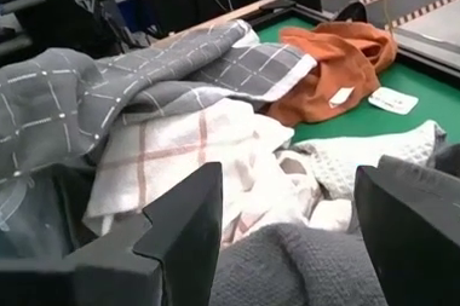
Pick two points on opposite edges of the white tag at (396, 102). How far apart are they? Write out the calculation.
True size: about 4.9 cm
Edge pixels: (372, 94), (412, 107)
Size in the image = sqrt((412 - 372)^2 + (107 - 94)^2) = 42 px
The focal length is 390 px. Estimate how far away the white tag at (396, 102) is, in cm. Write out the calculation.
Distance = focal length * true size / size in the image = 390 * 4.9 / 42 = 45.5 cm
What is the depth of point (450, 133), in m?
0.400
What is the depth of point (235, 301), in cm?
16.6
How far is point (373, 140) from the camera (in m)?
0.358
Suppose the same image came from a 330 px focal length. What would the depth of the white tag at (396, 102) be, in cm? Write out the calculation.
Distance = focal length * true size / size in the image = 330 * 4.9 / 42 = 38.5 cm
